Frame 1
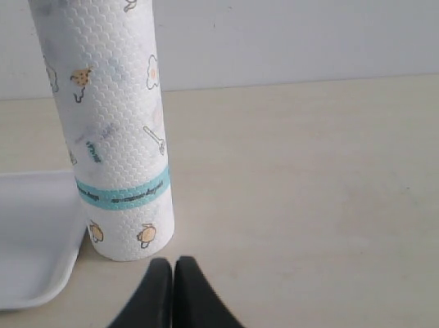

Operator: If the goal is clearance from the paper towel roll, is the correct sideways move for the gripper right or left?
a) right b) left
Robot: a) right
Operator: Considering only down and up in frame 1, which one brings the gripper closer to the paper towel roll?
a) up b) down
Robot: a) up
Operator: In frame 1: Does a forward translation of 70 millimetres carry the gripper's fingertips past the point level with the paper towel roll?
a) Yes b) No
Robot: b) No
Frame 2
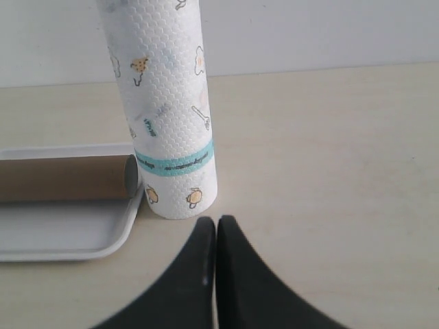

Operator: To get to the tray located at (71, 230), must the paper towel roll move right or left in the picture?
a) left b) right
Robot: a) left
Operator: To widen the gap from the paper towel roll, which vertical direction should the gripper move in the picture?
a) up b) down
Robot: b) down
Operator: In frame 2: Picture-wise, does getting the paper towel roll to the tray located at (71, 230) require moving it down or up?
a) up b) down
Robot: b) down
